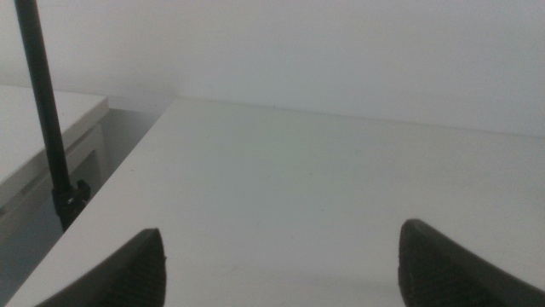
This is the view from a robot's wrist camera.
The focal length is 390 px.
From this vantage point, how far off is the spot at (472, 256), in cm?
9.2 centimetres.
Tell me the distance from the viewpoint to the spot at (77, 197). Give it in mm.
Roughly 467 millimetres from the viewpoint.
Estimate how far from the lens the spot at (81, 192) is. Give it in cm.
Its depth is about 47.4 centimetres.
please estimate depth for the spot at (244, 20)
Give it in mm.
It's 568 millimetres away.
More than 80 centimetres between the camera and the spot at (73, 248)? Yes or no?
no
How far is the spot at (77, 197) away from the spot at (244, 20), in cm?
That's roughly 33.0 centimetres.
